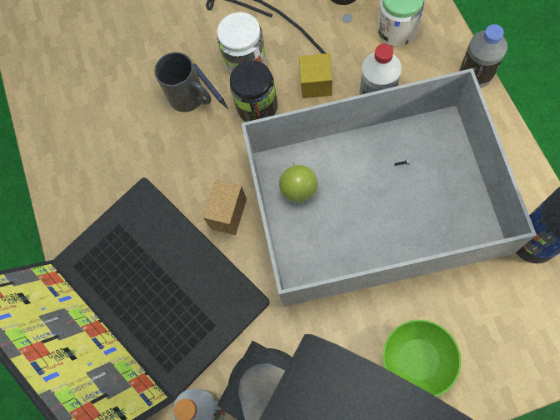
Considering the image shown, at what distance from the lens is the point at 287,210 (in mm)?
1050

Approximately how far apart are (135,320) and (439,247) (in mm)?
541

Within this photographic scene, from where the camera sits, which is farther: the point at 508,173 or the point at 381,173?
the point at 381,173

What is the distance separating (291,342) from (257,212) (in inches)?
9.45

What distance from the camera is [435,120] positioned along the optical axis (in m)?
1.082

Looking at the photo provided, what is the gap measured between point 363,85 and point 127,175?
471mm

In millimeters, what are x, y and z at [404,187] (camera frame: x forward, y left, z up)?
(1046, -224, 41)

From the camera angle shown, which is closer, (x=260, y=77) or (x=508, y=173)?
(x=508, y=173)

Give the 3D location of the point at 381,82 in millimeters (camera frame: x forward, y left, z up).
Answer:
(989, -172, 218)

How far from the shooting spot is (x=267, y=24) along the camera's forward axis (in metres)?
1.183

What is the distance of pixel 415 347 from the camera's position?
95.5cm

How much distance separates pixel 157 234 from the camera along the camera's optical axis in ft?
3.431

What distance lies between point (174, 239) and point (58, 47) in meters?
0.511

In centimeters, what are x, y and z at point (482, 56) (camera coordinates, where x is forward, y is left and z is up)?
(101.3, -35.1, 26.7)

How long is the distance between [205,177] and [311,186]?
0.699 ft

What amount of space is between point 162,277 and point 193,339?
0.406 feet

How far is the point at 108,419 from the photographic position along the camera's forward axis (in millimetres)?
841

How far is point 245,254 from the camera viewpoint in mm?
1033

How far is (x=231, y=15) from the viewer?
106.9 centimetres

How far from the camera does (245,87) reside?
1017 mm
